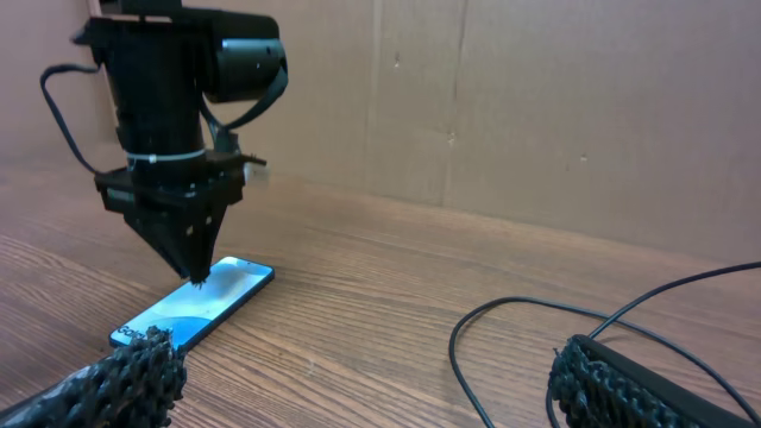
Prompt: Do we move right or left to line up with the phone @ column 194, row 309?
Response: Left, that's it.

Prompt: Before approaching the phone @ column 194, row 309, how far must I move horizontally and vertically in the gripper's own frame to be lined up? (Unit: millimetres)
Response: It's 183mm to the left and 175mm down in the gripper's frame.

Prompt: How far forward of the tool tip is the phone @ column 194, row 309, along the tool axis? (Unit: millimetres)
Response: About 233mm along the axis.

